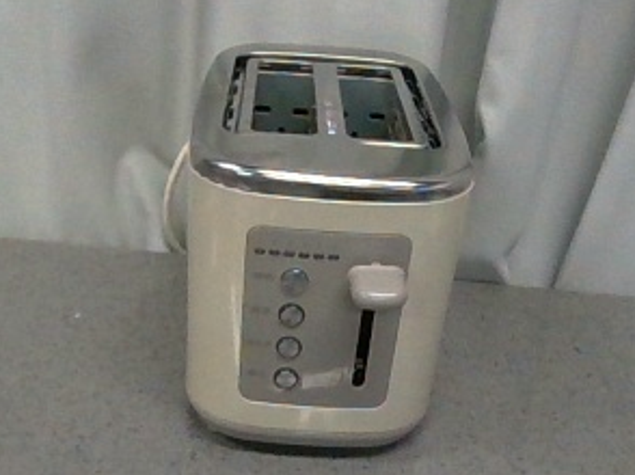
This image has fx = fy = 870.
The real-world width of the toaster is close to 0.14 m.
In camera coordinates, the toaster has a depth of 0.42 m.
